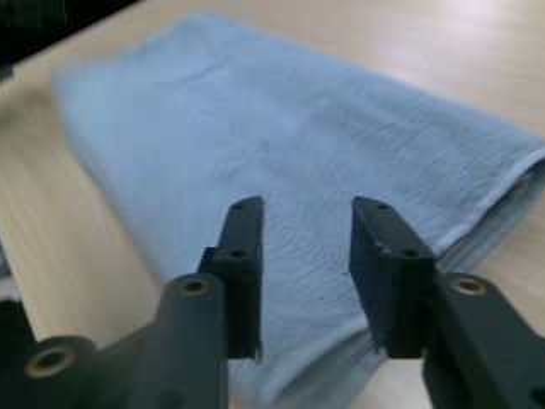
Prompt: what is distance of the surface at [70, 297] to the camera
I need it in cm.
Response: 23.0

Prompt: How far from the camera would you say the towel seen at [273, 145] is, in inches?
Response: 10.5

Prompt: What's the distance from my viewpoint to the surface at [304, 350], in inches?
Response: 6.2

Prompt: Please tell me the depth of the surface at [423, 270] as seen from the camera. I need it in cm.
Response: 7.2

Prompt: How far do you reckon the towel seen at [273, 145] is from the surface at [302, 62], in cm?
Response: 9.1

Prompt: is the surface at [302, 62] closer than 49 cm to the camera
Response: Yes.

